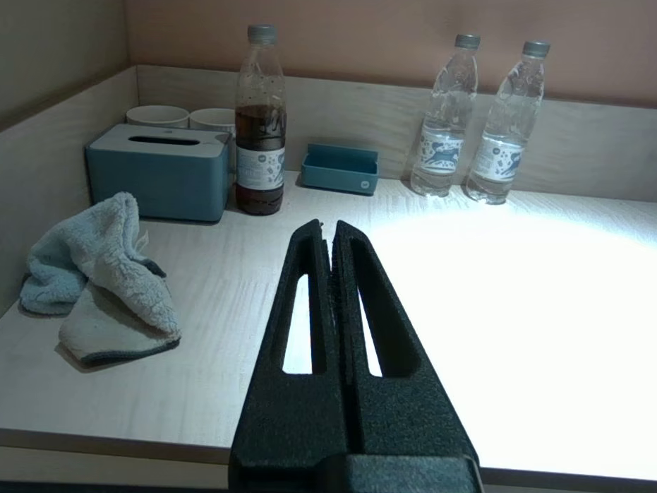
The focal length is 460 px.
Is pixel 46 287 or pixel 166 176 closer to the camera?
pixel 46 287

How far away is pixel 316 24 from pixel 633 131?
20.27 inches

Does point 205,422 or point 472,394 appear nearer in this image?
point 205,422

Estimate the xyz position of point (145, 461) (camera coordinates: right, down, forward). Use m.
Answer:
(-0.128, 0.150, 0.305)

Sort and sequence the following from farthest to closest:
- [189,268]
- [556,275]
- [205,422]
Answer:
1. [556,275]
2. [189,268]
3. [205,422]

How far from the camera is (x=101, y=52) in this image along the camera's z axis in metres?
0.57

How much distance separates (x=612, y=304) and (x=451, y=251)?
0.580ft

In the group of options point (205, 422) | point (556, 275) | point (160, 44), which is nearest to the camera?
point (205, 422)

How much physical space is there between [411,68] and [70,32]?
467mm

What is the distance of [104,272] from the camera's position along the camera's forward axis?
365mm

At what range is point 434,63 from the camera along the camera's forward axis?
2.317ft

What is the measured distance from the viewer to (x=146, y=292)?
1.211ft

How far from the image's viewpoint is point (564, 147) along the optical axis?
0.76m

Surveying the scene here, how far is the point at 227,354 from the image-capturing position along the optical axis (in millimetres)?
378

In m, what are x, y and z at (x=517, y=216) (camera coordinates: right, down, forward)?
(0.277, -0.044, 0.705)

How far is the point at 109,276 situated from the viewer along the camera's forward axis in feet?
1.20

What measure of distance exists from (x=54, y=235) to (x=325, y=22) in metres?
0.48

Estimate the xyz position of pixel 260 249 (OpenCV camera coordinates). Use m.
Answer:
(-0.080, 0.004, 0.529)

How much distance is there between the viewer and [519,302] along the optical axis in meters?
0.51

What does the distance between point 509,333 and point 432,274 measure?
10.9cm

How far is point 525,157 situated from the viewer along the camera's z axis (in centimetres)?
76.5

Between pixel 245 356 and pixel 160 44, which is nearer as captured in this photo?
pixel 245 356

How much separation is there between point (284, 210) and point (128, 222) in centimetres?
26.9
